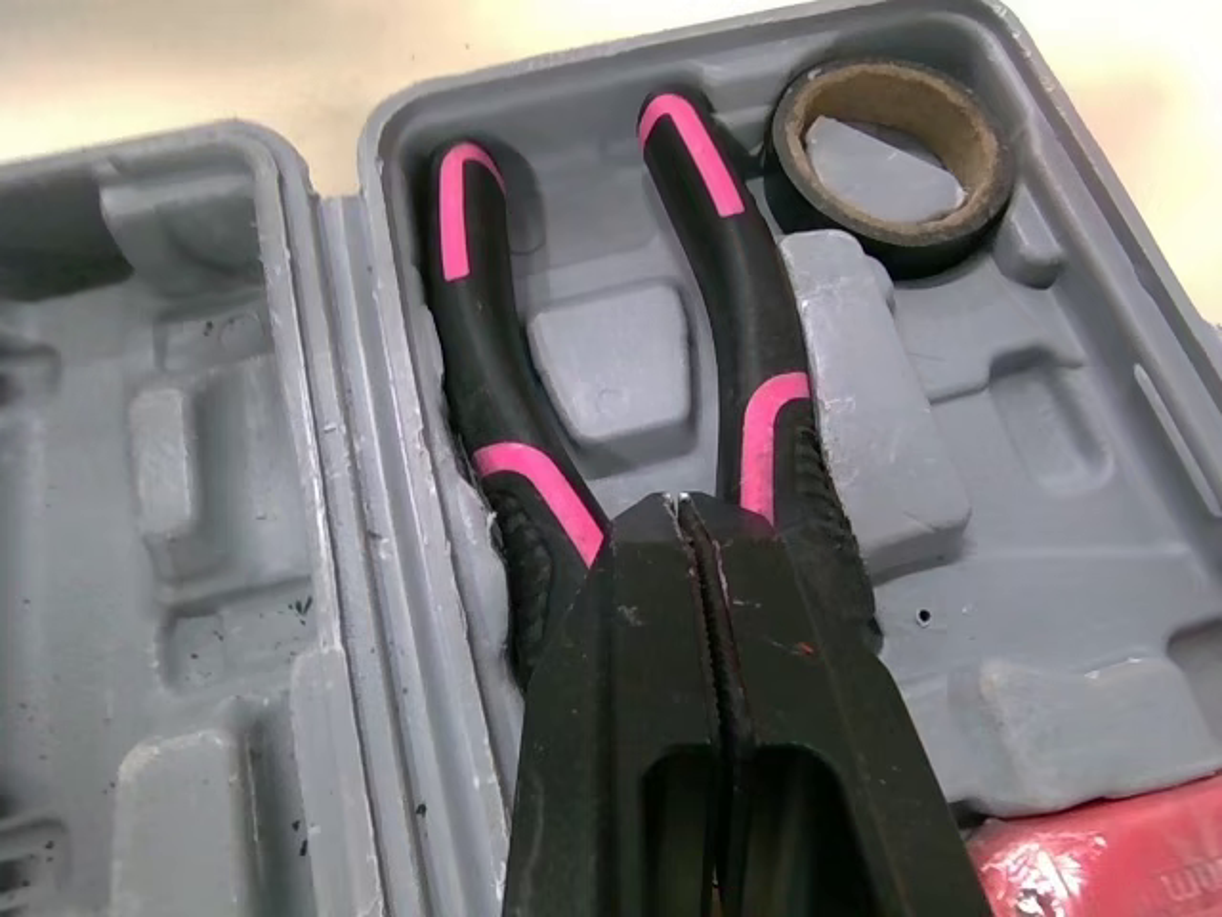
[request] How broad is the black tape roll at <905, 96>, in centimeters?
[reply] Something like 4.3 cm.
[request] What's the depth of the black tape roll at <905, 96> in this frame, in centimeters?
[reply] 13.8 cm.
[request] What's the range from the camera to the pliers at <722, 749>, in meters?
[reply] The pliers at <722, 749> sits about 0.058 m away.
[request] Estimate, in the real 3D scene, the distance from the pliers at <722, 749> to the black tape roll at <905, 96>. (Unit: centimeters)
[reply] About 12.8 cm.
